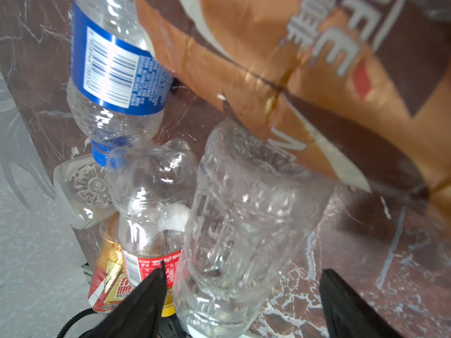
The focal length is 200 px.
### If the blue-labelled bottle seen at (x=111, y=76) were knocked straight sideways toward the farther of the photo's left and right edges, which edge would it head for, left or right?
right

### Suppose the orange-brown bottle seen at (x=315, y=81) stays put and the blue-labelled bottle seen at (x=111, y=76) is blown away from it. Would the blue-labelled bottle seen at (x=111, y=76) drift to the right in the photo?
no

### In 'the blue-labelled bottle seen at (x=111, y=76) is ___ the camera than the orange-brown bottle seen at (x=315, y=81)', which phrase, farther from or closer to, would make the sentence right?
farther from

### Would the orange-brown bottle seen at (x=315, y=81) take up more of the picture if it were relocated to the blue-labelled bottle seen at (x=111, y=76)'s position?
no

